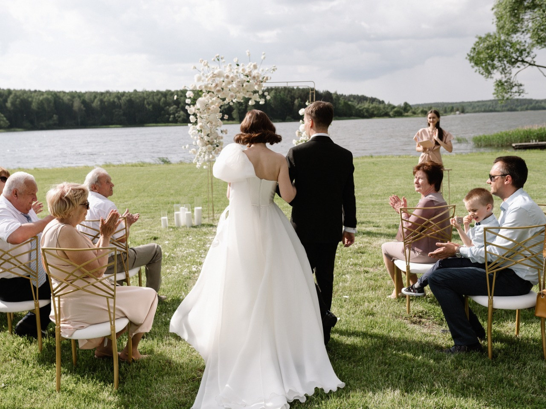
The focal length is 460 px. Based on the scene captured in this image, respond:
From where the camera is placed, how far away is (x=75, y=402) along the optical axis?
339 cm

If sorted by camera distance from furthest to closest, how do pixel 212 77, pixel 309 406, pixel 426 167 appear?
pixel 212 77, pixel 426 167, pixel 309 406

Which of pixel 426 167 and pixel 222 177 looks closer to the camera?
pixel 222 177

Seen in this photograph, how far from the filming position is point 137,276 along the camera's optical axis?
6632mm

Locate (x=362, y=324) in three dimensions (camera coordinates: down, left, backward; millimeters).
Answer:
(1237, -919, -4776)

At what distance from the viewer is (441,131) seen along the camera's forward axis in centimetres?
851

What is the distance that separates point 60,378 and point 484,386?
3272 mm

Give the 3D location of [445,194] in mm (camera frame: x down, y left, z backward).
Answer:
(-287, -4699, -12740)

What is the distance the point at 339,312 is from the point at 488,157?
22.1 metres

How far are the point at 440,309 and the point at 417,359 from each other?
4.11 feet

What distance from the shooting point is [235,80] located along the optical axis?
7.38m

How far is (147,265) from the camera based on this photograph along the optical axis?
5.60 meters

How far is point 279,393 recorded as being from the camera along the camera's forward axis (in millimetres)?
3290

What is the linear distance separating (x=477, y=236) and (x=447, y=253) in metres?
0.30

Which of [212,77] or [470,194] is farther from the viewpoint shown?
[212,77]

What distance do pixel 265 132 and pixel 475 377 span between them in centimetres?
254

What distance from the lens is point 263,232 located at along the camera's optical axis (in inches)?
151

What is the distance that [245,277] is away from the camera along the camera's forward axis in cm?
375

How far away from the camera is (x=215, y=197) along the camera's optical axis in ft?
47.6

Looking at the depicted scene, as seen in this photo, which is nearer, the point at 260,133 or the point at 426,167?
the point at 260,133

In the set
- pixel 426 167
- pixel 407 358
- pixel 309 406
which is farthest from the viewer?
pixel 426 167

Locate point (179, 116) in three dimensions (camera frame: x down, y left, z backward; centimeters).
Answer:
(-231, 244, -1193)

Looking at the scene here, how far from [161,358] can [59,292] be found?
112 cm
